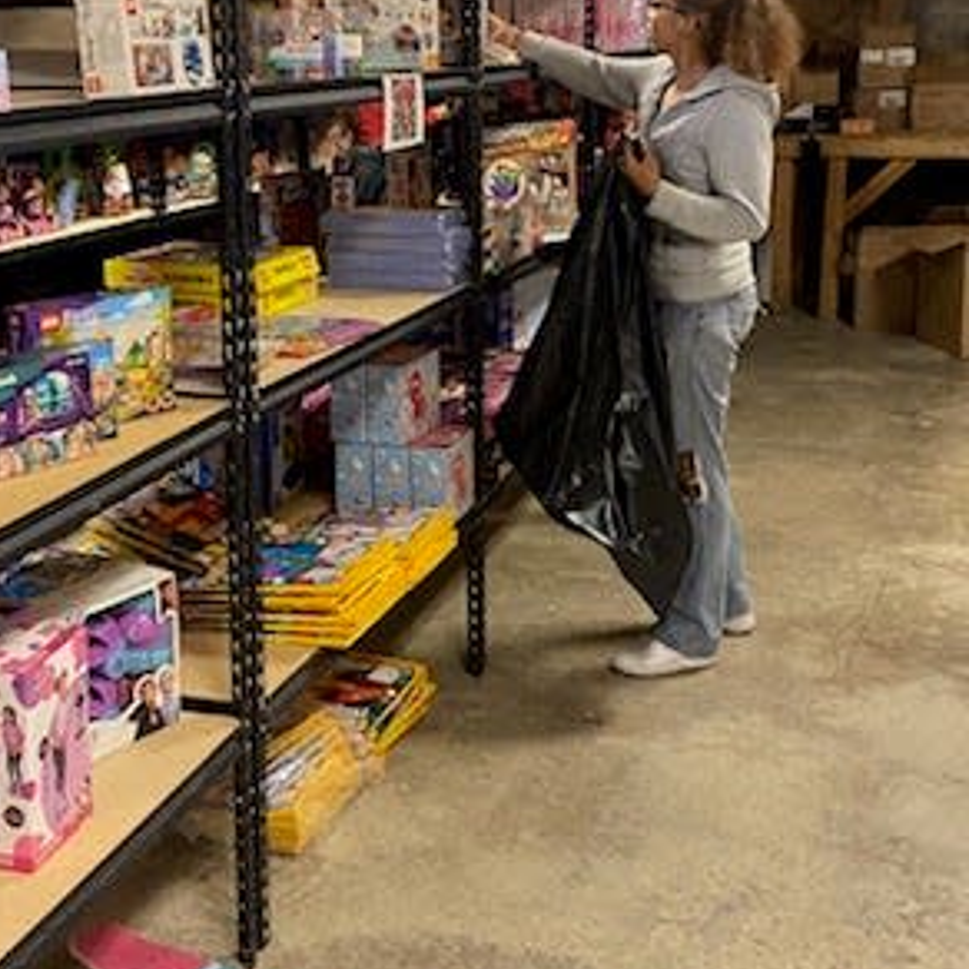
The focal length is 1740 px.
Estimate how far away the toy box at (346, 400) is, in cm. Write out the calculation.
Edges: (349, 372), (350, 442)
Real size ~ 14.9 cm
Apparent size = sqrt((350 - 349)**2 + (442 - 372)**2) = 70 px
Distance from the camera = focal length * real size / apparent size = 1740 * 14.9 / 70 = 370.4 cm
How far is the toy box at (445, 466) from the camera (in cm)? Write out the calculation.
Edges: (457, 426), (457, 518)
Real size ~ 19.7 cm
Apparent size = 518 - 426 = 92 px
Distance from the camera = focal length * real size / apparent size = 1740 * 19.7 / 92 = 372.6 cm
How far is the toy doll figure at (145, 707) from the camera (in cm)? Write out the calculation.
Edges: (142, 678), (151, 734)
Real size ~ 8.8 cm
Apparent size = sqrt((151 - 142)**2 + (734 - 678)**2) = 57 px
Distance from the camera = focal length * real size / apparent size = 1740 * 8.8 / 57 = 268.6 cm
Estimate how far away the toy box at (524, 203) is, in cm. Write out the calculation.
Edges: (529, 122), (529, 255)
Real size ~ 33.8 cm
Apparent size = 255 - 122 = 133 px
Distance from the camera = focal length * real size / apparent size = 1740 * 33.8 / 133 = 442.2 cm
